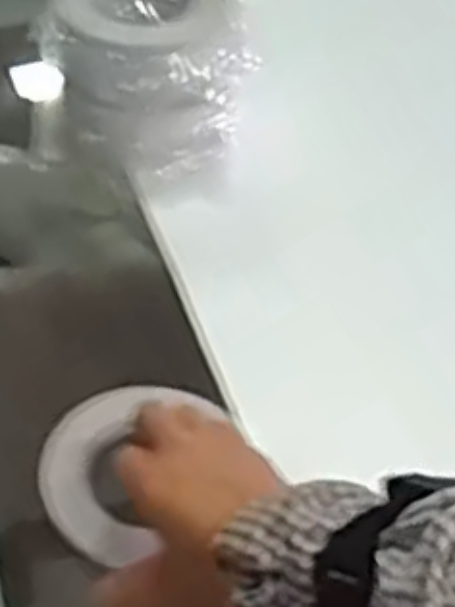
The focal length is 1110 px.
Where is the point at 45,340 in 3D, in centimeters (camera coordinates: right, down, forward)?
(-21.4, 4.2, 130.1)

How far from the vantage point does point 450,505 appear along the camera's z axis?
461 millimetres

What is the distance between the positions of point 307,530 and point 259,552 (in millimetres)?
25

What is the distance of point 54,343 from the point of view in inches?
51.40

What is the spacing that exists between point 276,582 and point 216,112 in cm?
45.2

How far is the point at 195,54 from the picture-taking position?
2.854 ft

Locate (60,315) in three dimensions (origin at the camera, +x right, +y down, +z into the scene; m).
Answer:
(-0.196, 0.013, 1.299)

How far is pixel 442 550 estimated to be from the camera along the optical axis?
0.446m

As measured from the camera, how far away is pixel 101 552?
25.02 inches

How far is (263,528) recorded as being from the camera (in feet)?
1.684

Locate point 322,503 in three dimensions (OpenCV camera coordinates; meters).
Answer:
(0.041, 0.086, 0.510)

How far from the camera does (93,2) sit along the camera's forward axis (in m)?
0.856

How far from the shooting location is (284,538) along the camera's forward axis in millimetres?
505

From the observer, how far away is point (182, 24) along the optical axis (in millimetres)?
868
